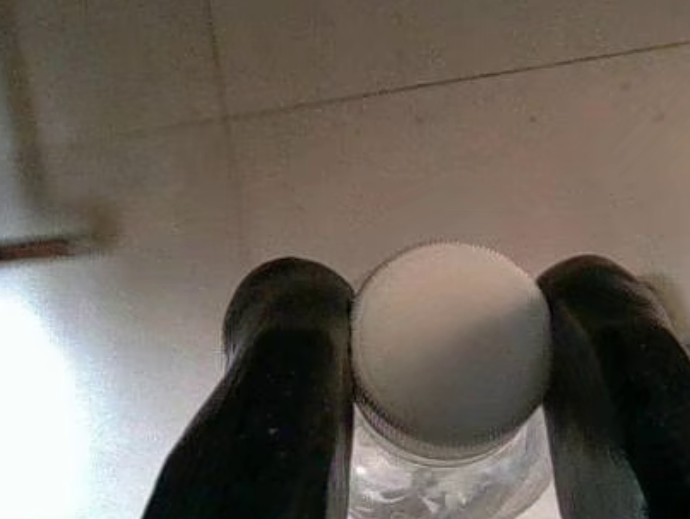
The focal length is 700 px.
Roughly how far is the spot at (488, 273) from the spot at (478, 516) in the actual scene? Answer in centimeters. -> 4.7 centimeters.
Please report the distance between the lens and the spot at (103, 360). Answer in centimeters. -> 71.8 centimeters.
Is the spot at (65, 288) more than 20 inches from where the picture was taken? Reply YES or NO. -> YES.
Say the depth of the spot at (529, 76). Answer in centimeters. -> 62.6 centimeters.
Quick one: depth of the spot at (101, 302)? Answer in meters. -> 0.714 meters.
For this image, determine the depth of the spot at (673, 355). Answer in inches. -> 2.7 inches.
